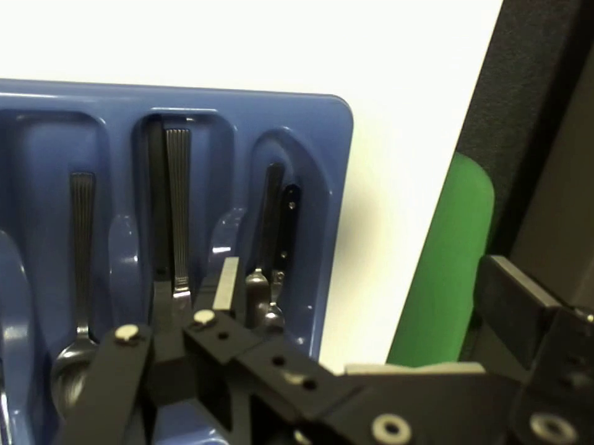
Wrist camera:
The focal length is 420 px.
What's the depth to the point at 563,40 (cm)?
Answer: 126.9
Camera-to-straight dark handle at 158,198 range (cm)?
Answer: 25.0
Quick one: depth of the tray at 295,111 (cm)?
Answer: 24.5
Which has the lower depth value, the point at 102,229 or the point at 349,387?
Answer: point at 349,387
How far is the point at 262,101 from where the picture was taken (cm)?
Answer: 23.5
